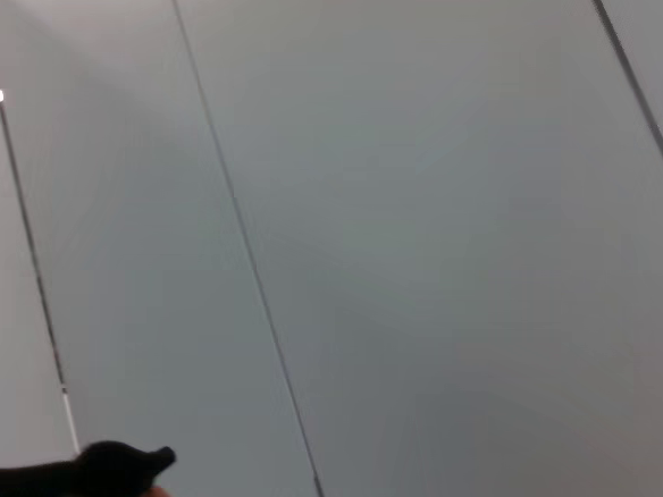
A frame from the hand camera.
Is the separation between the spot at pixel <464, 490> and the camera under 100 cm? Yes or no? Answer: Yes.
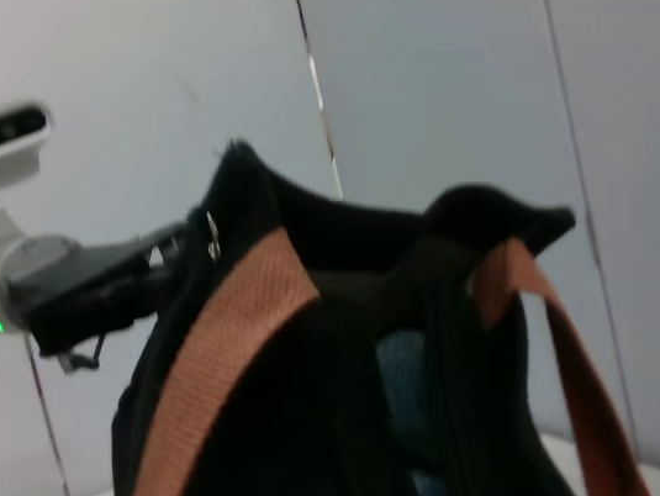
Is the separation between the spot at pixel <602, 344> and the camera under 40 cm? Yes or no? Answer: No.
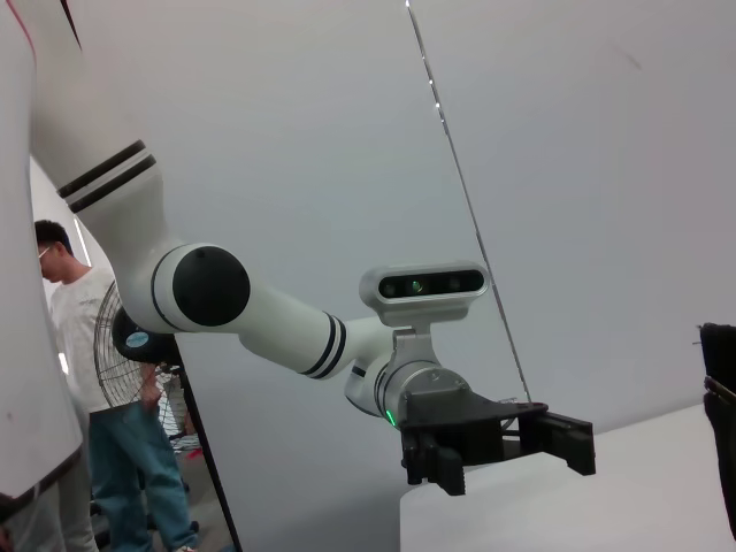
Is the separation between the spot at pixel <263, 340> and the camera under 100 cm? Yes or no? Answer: Yes.
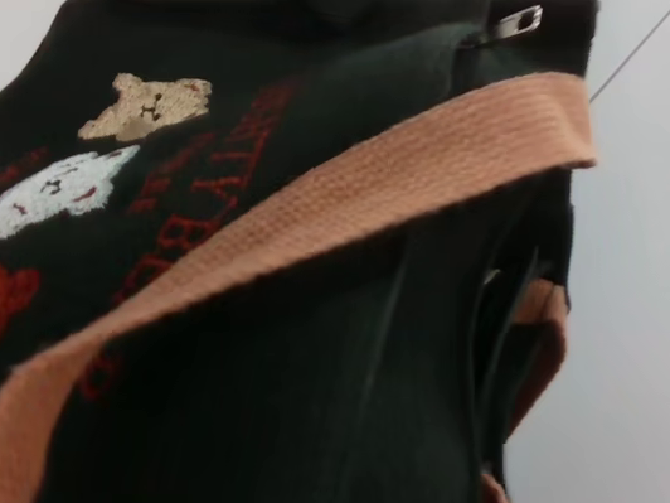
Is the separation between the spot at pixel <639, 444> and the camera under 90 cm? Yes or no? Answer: Yes.
